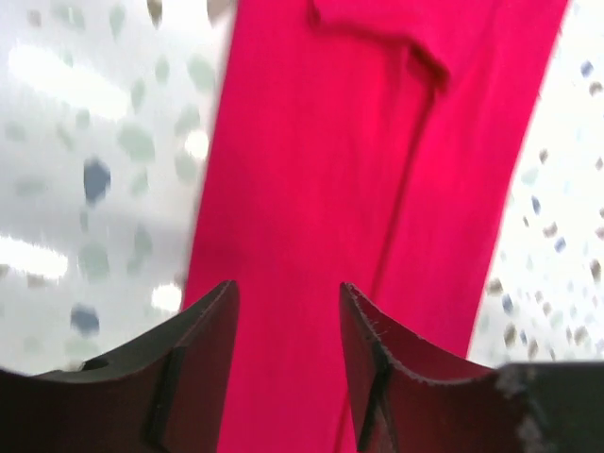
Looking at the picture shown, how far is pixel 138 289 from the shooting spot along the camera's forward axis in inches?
7.87

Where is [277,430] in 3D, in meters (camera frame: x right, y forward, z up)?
(-0.020, 0.245, -0.135)

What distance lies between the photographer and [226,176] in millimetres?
208

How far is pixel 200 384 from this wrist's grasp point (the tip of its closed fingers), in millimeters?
60

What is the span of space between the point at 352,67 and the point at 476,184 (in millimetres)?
132

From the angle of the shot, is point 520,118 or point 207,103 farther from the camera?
point 520,118

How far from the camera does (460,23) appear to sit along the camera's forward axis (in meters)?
0.247

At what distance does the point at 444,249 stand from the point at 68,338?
24.9 centimetres

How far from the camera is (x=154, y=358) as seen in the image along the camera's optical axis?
0.076 meters

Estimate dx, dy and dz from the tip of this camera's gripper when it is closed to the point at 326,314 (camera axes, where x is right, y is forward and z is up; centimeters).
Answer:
(2.0, 10.1, -3.3)

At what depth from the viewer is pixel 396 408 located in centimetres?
6.2

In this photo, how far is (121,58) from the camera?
18.0cm

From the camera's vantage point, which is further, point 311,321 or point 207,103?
point 311,321

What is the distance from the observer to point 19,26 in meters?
0.163

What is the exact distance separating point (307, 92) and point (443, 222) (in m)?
0.138

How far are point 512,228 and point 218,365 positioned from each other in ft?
0.944

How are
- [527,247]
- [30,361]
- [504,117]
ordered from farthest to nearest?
[527,247]
[504,117]
[30,361]

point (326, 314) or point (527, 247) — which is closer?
point (326, 314)

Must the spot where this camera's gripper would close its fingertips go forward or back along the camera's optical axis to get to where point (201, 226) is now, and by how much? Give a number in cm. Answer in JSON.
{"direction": "forward", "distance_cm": 6.0}

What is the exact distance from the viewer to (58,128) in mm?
174

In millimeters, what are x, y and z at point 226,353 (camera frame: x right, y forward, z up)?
(-28, 125, -42)

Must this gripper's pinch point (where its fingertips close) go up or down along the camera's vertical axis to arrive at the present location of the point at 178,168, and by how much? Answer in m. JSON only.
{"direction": "up", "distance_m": 0.057}

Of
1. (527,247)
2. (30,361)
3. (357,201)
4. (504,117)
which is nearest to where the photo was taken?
(30,361)

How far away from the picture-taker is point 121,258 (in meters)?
0.194

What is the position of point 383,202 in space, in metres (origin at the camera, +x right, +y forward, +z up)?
(0.051, 0.250, 0.018)

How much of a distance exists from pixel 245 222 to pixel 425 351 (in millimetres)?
154

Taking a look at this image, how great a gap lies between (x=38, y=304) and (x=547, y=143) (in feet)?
1.256
